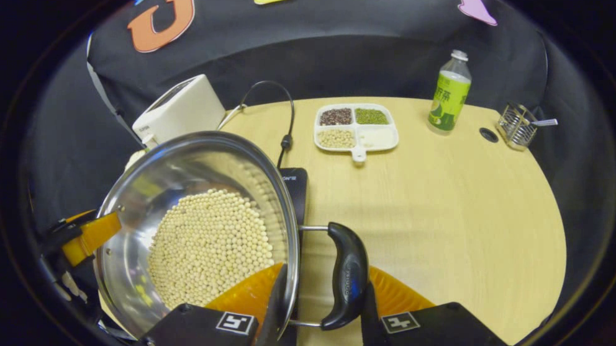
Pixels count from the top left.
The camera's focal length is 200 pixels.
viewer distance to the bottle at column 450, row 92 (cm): 26.8
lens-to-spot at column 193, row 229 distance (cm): 20.6
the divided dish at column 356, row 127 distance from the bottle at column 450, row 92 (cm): 20.6
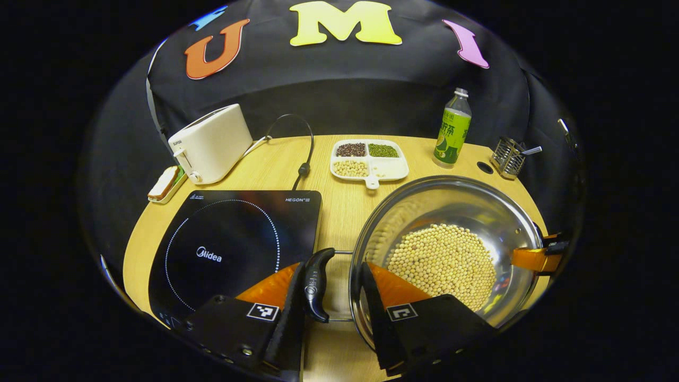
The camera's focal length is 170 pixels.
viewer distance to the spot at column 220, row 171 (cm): 32.0
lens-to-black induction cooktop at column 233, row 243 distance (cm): 16.9
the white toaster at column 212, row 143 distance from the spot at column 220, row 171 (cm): 7.8
